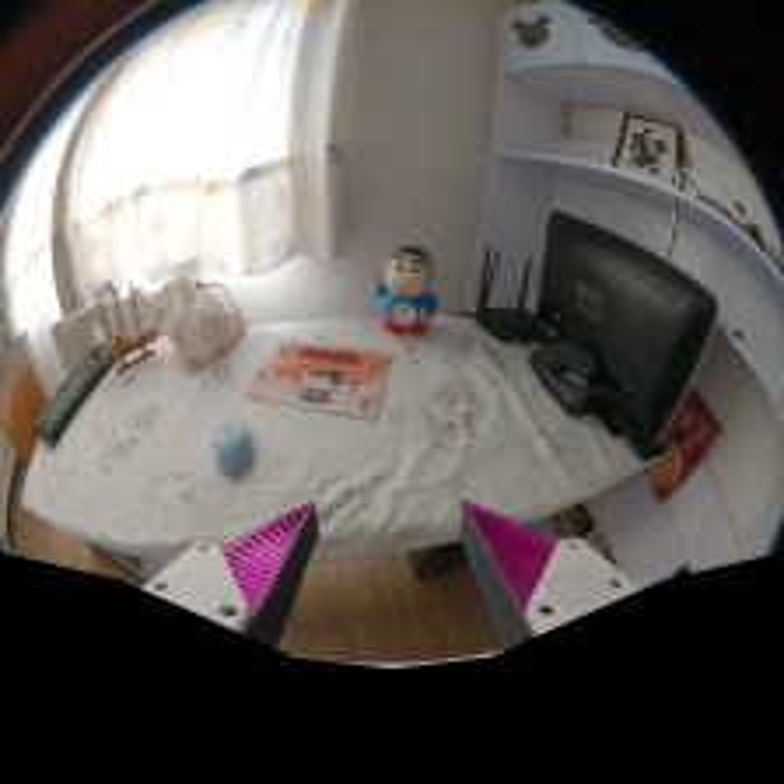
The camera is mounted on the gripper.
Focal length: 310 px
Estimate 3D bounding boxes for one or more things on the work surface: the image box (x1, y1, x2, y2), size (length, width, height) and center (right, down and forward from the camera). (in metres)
1. blue cylindrical candle: [214, 424, 256, 476]; [0.078, 0.058, 0.039]; [-0.241, 0.086, 0.419] m

